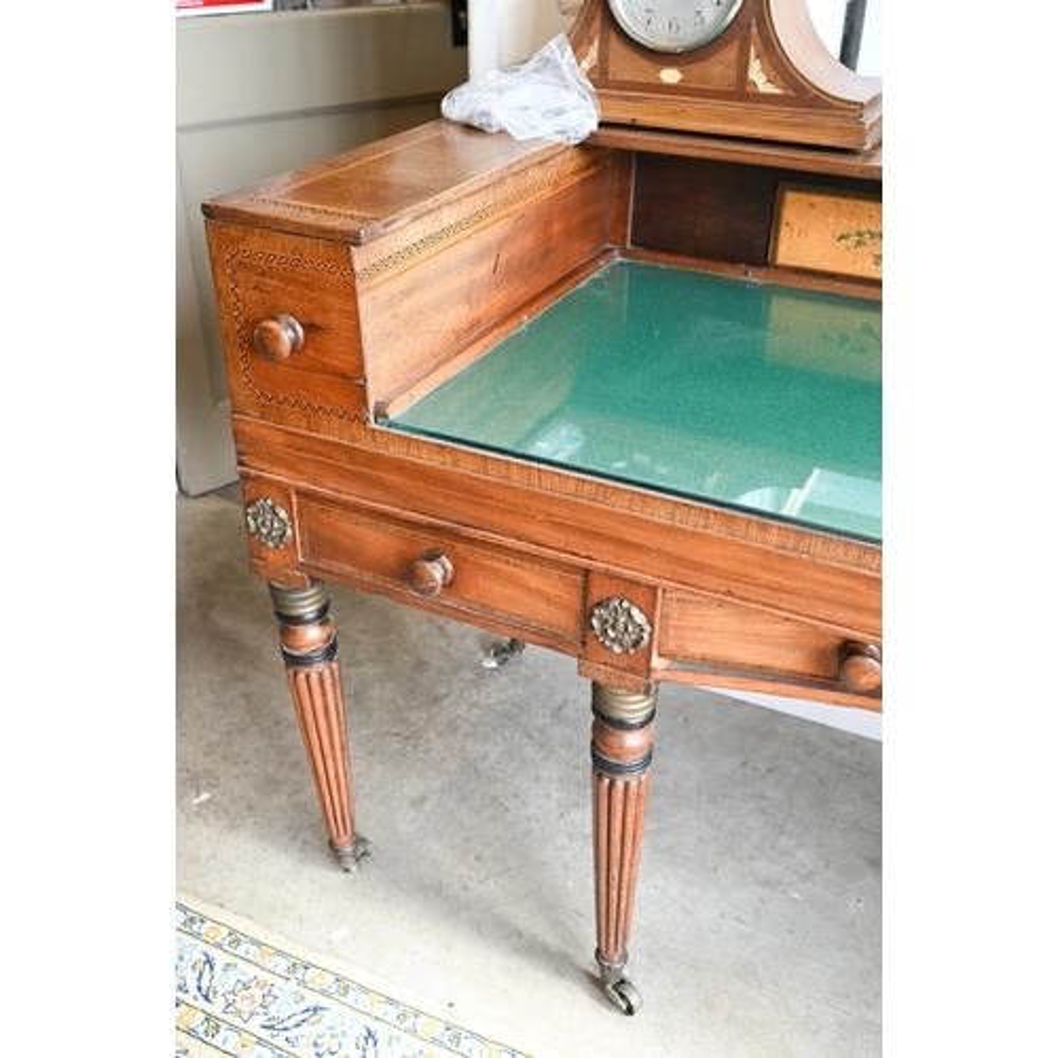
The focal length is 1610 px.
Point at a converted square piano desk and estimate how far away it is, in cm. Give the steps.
Position in the image: (566, 426)
Edges: (223, 197), (877, 654)
Size in the image = sqrt((877 - 223)^2 + (654 - 197)^2) = 798 px
True size ≈ 99.8 cm
Depth = focal length * true size / size in the image = 1610 * 99.8 / 798 = 201.4 cm
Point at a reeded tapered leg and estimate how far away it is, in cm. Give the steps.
Position in the image: (618, 826)
Edges: (614, 999), (618, 690)
Size in the image = sqrt((618 - 614)^2 + (999 - 690)^2) = 309 px
True size ≈ 40.7 cm
Depth = focal length * true size / size in the image = 1610 * 40.7 / 309 = 212.1 cm
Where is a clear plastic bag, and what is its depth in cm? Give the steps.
Position in the image: (530, 98)
Edges: (441, 104), (593, 94)
Size in the image = sqrt((593 - 441)^2 + (104 - 94)^2) = 152 px
True size ≈ 21.3 cm
Depth = focal length * true size / size in the image = 1610 * 21.3 / 152 = 225.6 cm
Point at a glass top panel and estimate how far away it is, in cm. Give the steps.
Position in the image: (690, 392)
Edges: (386, 422), (881, 413)
Size in the image = sqrt((881 - 386)^2 + (422 - 413)^2) = 495 px
True size ≈ 62.2 cm
Depth = focal length * true size / size in the image = 1610 * 62.2 / 495 = 202.3 cm
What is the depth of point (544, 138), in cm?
219.5
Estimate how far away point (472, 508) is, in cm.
197.3
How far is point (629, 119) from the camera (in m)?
2.220
